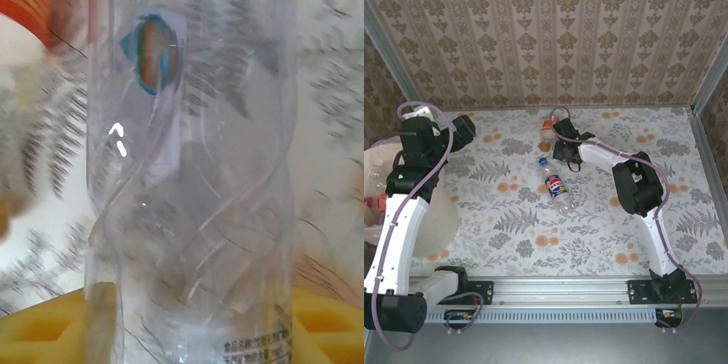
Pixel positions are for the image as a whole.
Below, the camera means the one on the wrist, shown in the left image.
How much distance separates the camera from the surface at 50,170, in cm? 12.2 cm.
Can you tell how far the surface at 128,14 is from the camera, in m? 0.118 m.
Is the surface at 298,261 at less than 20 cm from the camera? Yes.
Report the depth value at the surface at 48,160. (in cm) 12.3 cm.
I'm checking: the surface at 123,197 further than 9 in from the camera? No.
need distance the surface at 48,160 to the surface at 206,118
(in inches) 2.7 in.
